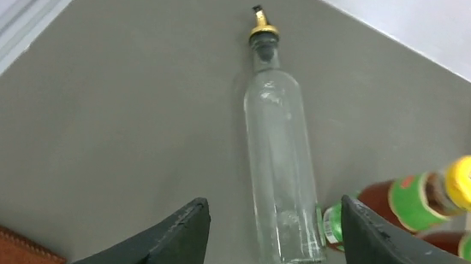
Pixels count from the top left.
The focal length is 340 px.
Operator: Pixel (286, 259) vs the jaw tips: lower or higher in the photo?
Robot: Lower.
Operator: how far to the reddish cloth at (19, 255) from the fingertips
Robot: 9.5 inches.
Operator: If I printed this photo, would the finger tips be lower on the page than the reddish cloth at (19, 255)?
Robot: No.
